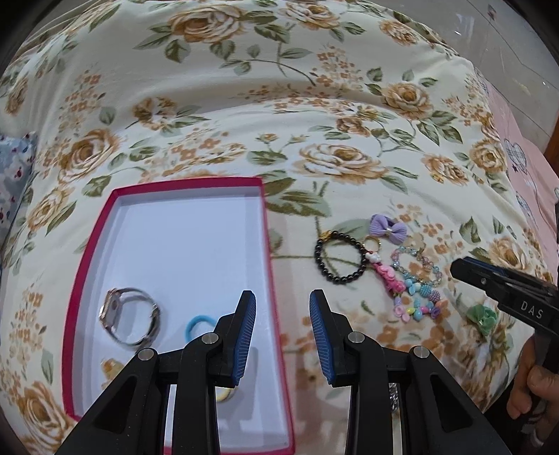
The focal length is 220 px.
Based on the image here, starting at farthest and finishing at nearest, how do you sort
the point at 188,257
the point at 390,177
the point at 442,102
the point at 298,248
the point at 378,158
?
the point at 442,102 → the point at 378,158 → the point at 390,177 → the point at 298,248 → the point at 188,257

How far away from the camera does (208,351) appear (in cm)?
6.8

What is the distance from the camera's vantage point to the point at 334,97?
48.1 cm

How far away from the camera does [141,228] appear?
23.2 cm

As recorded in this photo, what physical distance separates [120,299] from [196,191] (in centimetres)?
16.1

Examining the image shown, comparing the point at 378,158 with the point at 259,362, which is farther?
the point at 378,158

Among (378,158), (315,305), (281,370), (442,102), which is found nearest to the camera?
(315,305)

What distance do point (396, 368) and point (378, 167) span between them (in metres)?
0.342

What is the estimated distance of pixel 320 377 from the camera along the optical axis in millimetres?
147

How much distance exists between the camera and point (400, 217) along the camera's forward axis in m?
0.272

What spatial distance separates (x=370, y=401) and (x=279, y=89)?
21.60 inches

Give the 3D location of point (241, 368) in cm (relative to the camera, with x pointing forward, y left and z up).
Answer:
(7.0, 1.5, -5.3)

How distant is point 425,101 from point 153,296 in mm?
784

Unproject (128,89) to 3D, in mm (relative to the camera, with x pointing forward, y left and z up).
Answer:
(321, 326, 306)

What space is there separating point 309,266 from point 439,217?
0.235 metres

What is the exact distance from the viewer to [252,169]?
1.059ft

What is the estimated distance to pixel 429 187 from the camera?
12.60 inches

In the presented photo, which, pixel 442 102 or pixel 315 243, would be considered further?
pixel 442 102

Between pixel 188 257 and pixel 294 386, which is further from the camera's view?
pixel 188 257

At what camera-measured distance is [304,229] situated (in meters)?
0.257

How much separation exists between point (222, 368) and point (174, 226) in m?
0.210

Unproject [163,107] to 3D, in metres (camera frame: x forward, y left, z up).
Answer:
(0.380, 0.253, 0.268)

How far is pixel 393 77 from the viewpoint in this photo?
467 mm
